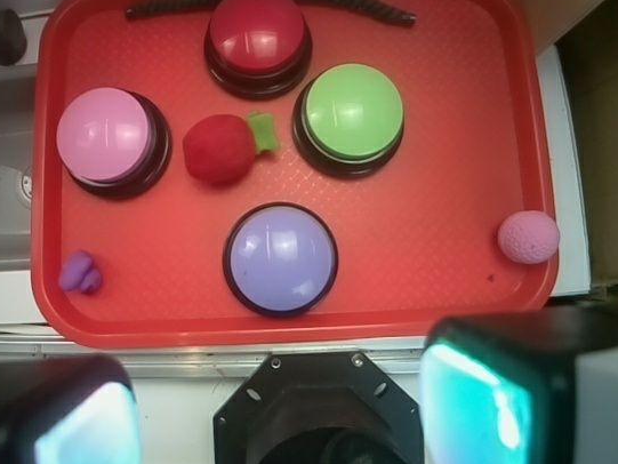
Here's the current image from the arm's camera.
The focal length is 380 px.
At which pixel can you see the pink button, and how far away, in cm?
(105, 136), 26.0 cm
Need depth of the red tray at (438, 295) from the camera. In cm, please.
29.8
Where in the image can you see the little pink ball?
(528, 237)
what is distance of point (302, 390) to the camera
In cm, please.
25.7
